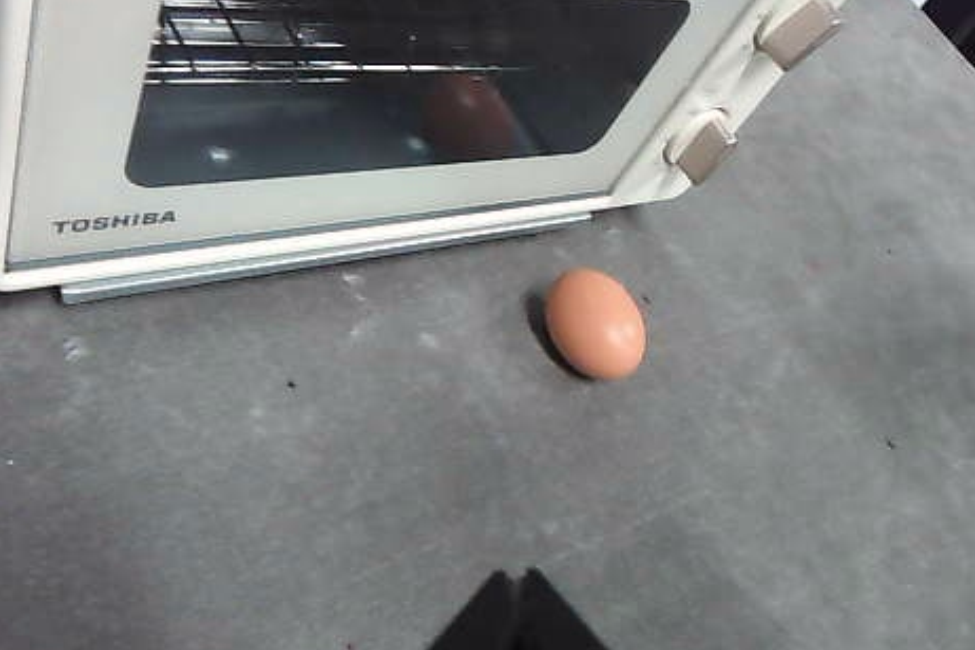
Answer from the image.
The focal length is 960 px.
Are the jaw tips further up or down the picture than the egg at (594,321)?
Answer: down
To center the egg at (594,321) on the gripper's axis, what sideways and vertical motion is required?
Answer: 3.5 cm to the right and 6.7 cm down
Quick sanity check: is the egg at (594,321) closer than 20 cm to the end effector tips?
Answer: nope
